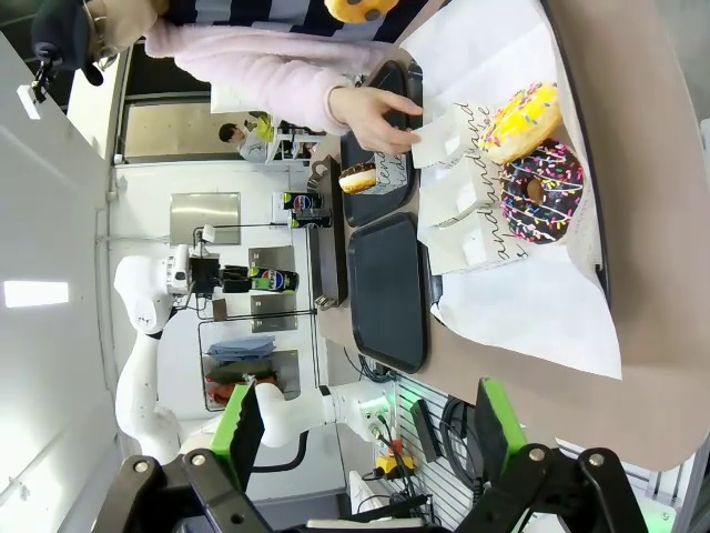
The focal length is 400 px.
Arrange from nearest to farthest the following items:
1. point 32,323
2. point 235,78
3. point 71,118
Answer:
point 235,78 → point 32,323 → point 71,118

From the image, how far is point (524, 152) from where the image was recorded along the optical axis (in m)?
0.309

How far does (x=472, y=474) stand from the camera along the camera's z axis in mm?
728

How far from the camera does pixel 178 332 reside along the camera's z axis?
3.346m

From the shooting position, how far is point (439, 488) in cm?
86.3

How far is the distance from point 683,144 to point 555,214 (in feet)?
0.413

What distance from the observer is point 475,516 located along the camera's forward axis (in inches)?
2.83

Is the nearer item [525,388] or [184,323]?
[525,388]

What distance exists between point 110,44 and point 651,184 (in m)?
0.794

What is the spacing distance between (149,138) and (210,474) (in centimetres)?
403.4

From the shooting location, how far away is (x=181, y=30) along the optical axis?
0.620m

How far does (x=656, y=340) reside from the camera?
9.99 inches

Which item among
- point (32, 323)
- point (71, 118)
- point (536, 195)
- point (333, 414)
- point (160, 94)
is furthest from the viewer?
point (160, 94)

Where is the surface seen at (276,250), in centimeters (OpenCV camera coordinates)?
(-73.0, -22.2, 366.2)

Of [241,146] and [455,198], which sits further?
[241,146]

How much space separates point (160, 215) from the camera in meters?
3.360

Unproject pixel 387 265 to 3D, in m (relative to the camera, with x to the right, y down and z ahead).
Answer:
(0.057, -0.015, 0.722)

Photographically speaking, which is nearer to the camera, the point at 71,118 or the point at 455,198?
the point at 455,198

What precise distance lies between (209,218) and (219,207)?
13.8 centimetres

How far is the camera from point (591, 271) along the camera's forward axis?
27.7 cm

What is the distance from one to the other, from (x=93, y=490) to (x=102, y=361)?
1.110 meters

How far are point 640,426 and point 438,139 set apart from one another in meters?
0.378

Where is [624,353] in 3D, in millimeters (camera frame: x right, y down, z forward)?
(229, 67, 285)
